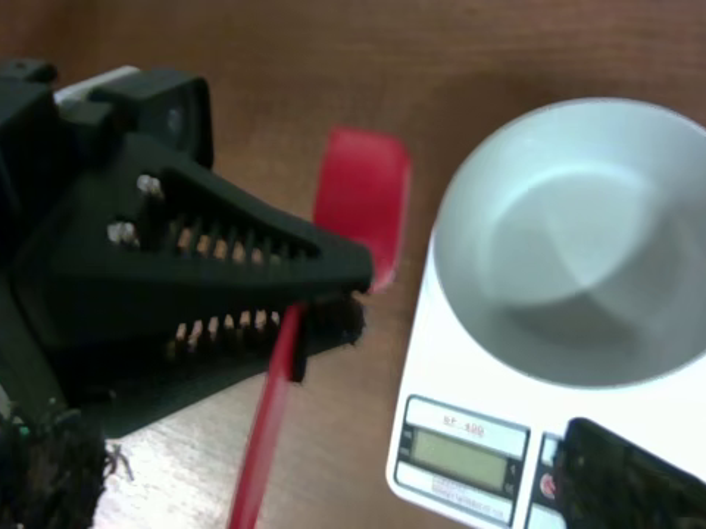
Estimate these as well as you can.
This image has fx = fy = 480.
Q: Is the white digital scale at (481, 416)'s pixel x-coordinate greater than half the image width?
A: yes
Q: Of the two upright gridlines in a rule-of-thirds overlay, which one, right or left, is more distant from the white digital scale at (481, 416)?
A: left
